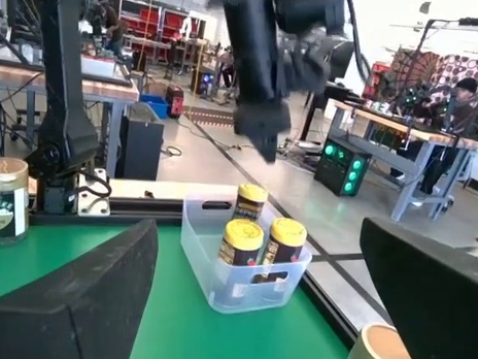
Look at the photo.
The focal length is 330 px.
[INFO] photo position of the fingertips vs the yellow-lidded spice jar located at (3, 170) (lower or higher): lower
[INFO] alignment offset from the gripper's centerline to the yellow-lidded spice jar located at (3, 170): 30.3 centimeters to the left; 8.8 centimeters down
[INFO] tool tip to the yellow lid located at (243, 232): 31.2 centimeters
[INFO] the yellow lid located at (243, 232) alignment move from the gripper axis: 1.4 centimeters to the right; 15.3 centimeters down
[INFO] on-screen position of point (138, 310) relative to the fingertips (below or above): below
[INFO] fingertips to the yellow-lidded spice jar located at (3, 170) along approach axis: 31.8 centimeters
